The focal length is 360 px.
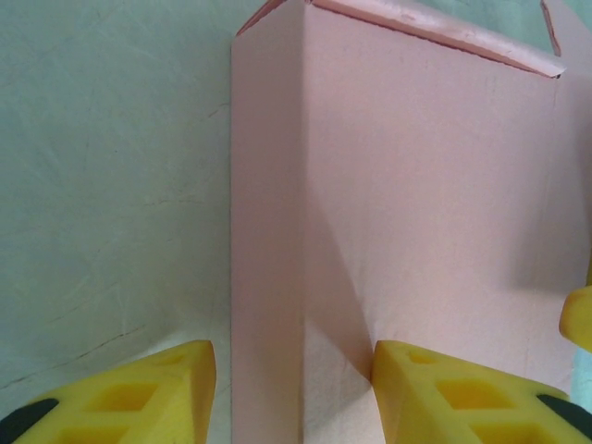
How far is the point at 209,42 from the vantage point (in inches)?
3.90

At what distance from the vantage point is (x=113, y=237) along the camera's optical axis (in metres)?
0.091

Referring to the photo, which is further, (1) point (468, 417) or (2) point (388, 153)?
(2) point (388, 153)

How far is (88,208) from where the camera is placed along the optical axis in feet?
0.284

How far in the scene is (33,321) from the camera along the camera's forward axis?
0.083 metres

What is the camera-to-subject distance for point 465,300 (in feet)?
0.395

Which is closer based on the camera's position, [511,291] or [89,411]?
[89,411]

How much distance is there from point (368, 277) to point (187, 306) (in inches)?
2.04

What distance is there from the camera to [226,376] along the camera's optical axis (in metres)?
0.114

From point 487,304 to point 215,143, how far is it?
0.108 m

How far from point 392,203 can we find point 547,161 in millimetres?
87

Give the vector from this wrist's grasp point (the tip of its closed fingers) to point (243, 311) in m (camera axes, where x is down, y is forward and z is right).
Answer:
(-0.010, 0.010, -0.014)

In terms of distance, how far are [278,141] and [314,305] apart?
39 mm

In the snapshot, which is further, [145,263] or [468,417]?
[145,263]

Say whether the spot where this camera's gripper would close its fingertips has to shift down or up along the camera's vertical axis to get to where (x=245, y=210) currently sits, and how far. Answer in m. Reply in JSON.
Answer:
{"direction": "up", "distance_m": 0.039}

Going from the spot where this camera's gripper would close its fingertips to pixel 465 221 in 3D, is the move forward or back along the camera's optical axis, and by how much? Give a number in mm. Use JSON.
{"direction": "forward", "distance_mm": 23}

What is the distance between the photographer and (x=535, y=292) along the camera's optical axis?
145mm

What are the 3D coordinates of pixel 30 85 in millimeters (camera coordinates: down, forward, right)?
(-30, 78, -56)

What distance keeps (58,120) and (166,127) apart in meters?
0.024

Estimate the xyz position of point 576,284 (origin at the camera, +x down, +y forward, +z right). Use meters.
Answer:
(0.027, 0.160, 0.127)

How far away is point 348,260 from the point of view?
0.290 feet

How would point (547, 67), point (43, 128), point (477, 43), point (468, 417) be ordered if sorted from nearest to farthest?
point (468, 417), point (43, 128), point (477, 43), point (547, 67)

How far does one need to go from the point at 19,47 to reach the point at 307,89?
61 millimetres

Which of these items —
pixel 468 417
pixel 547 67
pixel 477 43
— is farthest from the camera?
pixel 547 67

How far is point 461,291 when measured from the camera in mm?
118

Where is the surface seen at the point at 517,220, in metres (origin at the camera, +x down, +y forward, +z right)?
(-0.001, 0.134, 0.084)

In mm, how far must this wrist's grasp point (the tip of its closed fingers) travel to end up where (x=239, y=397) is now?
29
